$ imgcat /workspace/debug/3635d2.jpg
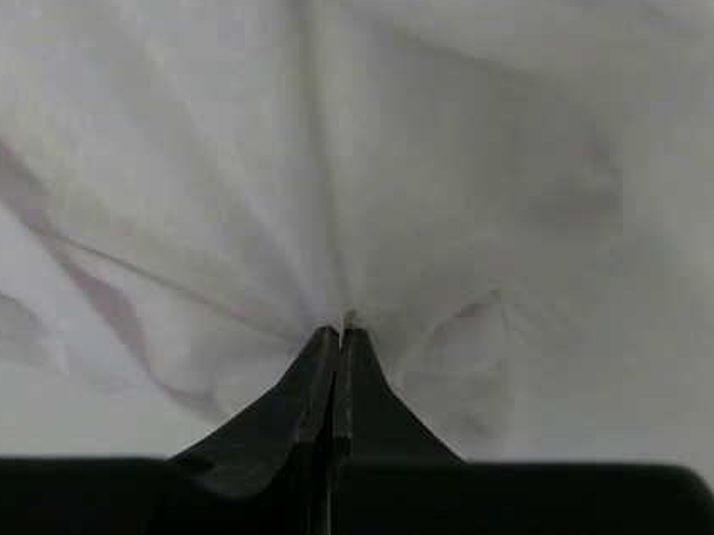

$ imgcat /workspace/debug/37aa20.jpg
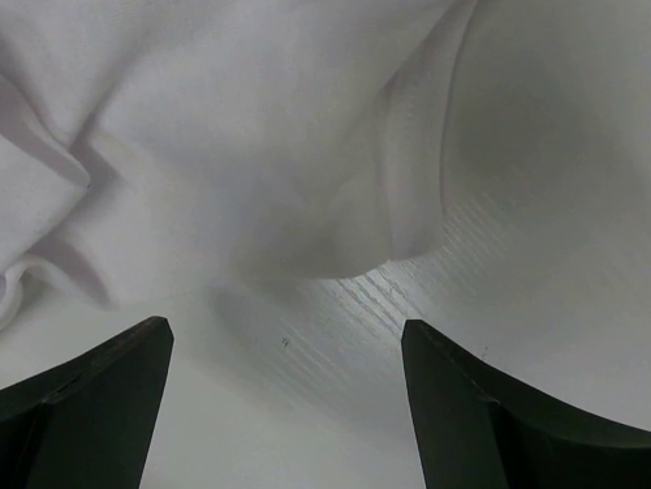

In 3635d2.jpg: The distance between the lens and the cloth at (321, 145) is 14.2 cm.
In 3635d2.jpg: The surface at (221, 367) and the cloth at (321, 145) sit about 6.0 cm from each other.
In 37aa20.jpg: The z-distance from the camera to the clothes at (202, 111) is 14.0 cm.
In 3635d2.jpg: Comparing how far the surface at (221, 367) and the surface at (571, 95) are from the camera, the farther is the surface at (221, 367).
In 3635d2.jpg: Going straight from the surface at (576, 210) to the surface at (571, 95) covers 2.6 cm.
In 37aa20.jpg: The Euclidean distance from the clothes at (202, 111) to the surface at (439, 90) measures 6.3 cm.
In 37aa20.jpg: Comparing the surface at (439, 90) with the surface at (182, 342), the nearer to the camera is the surface at (439, 90).
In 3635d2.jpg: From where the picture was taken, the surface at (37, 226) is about 15.0 cm away.
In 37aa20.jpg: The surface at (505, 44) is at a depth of 12.7 cm.
